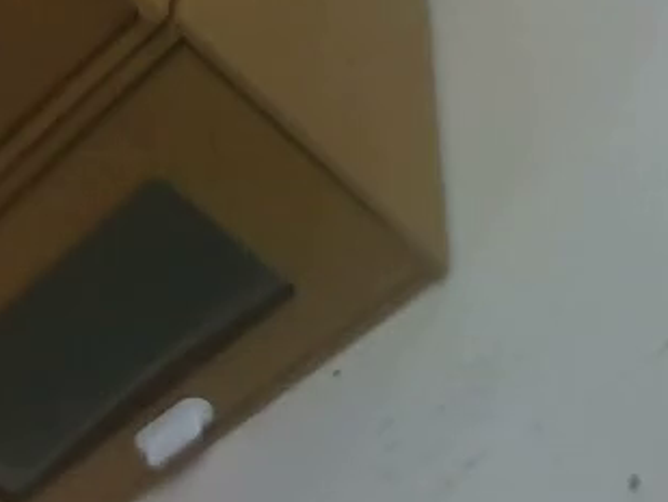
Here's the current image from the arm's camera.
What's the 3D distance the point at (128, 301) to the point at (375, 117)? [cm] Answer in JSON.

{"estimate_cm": 12.5}

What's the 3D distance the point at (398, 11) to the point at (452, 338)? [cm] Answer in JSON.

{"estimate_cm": 21.8}

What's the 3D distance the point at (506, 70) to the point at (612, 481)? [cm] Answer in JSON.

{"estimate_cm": 25.5}

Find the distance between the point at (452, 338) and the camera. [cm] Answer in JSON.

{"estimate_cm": 48.4}

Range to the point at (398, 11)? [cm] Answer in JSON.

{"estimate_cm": 64.1}

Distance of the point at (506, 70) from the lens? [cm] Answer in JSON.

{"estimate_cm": 58.3}

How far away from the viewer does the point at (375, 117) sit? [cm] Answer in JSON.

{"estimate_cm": 53.7}

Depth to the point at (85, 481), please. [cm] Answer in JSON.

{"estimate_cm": 58.7}

